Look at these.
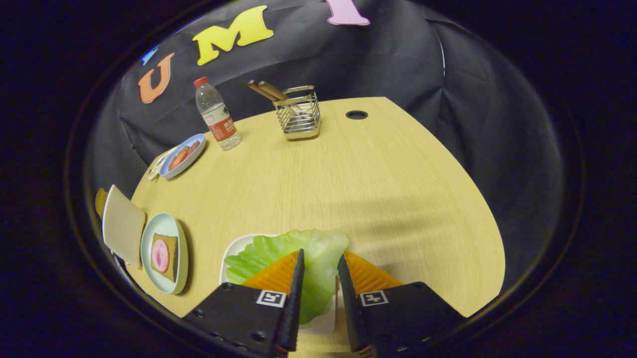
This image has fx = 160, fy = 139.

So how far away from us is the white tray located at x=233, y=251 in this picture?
0.161 meters
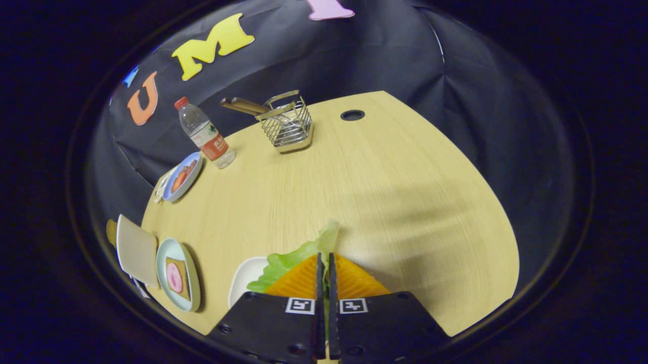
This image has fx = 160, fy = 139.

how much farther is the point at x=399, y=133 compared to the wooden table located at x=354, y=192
0.059 meters
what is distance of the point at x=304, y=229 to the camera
0.193 meters
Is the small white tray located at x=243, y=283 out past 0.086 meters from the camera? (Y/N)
Y
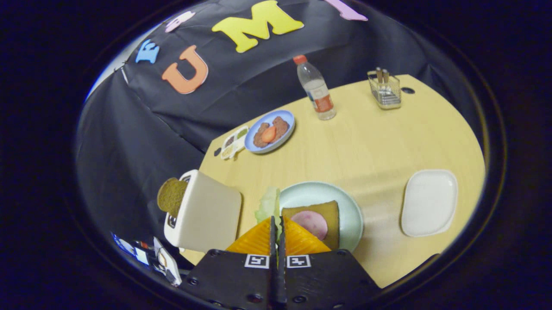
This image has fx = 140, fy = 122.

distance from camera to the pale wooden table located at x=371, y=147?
0.271 meters
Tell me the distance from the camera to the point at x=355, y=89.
0.427 meters
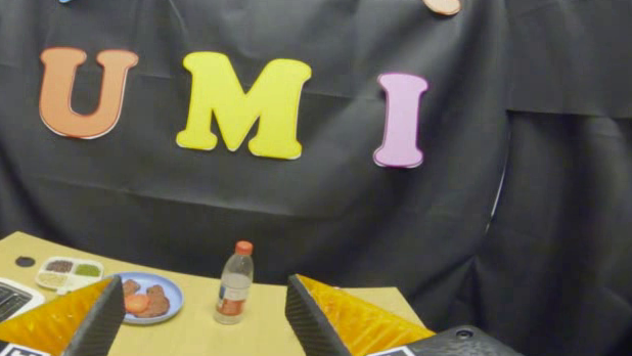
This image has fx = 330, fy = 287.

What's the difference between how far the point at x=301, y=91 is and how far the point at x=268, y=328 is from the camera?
0.248 meters
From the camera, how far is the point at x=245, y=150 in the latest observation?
0.910 meters
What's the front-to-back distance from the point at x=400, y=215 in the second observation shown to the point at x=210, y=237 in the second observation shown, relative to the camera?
0.042 meters
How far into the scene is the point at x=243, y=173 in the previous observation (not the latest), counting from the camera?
0.441 meters
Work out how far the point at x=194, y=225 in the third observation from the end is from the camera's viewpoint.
0.246 meters
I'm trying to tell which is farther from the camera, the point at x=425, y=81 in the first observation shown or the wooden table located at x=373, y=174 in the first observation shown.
the point at x=425, y=81 in the first observation shown
